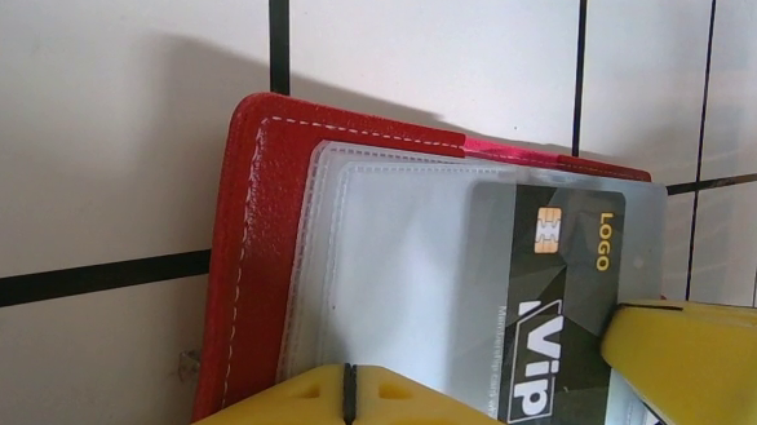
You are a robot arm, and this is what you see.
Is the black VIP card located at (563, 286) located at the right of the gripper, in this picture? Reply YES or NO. YES
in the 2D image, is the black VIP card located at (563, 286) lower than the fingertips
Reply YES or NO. NO
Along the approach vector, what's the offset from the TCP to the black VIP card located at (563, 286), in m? 0.039 meters
